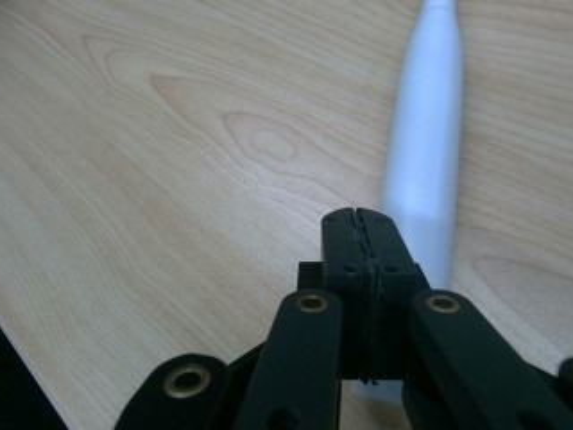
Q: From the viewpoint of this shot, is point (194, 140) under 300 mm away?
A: yes
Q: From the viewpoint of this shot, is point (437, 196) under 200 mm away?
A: yes
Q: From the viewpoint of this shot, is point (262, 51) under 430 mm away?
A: yes
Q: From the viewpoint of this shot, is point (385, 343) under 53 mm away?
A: no
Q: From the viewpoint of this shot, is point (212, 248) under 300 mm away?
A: yes
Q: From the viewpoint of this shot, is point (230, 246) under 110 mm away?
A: no
